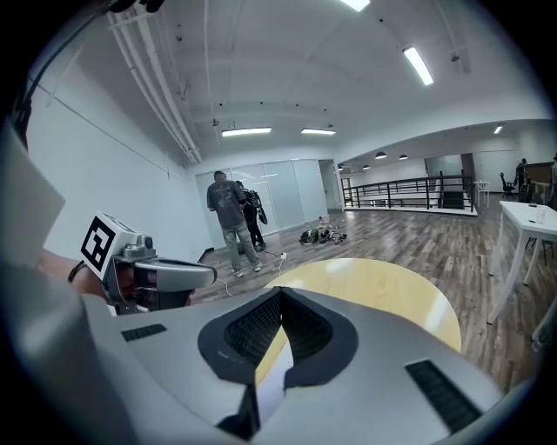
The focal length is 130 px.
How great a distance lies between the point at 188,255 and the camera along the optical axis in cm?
223.1

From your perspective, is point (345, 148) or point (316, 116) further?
point (345, 148)

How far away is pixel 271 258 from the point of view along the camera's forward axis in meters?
2.304

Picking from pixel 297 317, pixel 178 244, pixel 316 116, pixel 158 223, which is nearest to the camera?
pixel 297 317

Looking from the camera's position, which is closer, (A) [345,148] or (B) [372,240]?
(B) [372,240]

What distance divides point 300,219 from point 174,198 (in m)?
3.507

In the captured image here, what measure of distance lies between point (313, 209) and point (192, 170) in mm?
3906

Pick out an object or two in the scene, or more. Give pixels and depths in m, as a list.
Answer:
- table (383, 282): 0.328 m

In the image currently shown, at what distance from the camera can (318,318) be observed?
6.1cm

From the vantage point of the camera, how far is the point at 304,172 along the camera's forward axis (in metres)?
4.154

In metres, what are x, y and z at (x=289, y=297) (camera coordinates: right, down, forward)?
(0.006, 0.054, 0.089)

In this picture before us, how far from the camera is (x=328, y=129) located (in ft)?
11.069

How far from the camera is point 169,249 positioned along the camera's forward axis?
5.361 ft

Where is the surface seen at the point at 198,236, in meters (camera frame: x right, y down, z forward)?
(-2.111, 0.342, 3.055)

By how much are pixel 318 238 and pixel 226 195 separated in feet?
6.673

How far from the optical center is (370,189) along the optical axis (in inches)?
163.73

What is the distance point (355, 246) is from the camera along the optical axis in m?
2.023

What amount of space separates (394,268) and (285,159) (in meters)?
4.160
